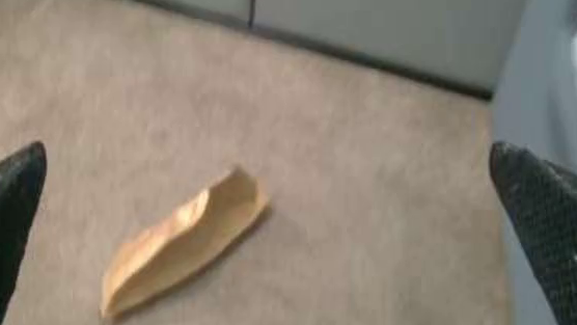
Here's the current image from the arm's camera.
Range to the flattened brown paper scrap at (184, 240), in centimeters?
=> Somewhere near 53.6 centimeters.
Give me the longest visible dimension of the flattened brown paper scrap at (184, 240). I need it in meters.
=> It comes to about 0.223 meters.
